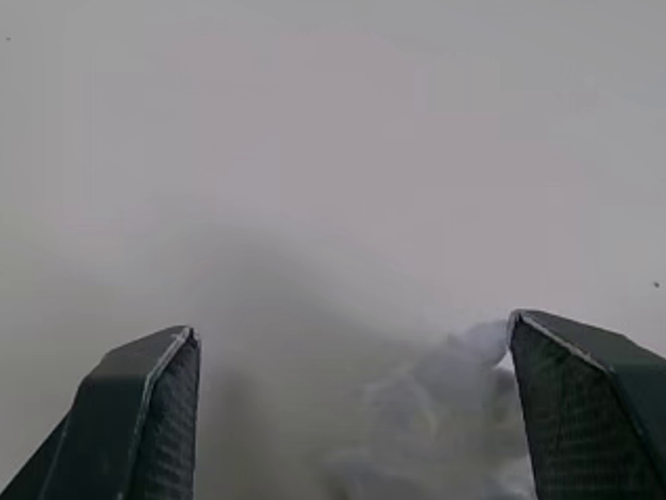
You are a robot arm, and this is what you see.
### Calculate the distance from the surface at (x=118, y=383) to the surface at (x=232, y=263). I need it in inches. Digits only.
3.0

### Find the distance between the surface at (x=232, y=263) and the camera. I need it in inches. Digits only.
5.9

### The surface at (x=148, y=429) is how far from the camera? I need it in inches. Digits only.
2.8

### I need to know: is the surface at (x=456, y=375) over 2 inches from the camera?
Yes

